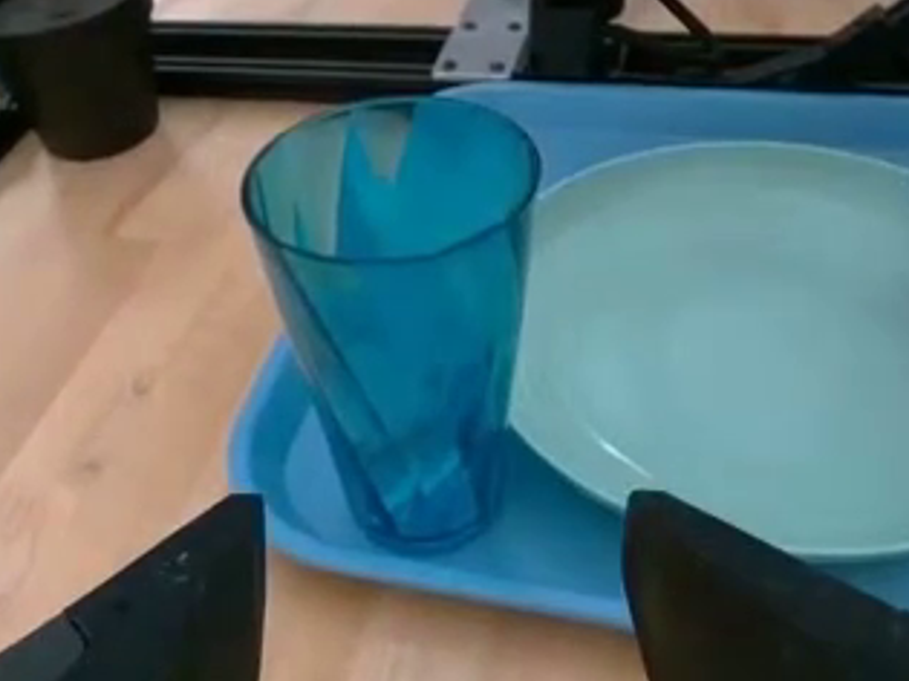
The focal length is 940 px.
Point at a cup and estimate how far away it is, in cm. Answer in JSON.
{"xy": [391, 189], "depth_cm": 32.1}
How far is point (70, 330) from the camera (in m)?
0.500
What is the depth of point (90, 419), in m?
0.451
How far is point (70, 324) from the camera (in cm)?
50.4
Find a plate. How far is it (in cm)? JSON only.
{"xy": [815, 359], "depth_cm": 40.6}
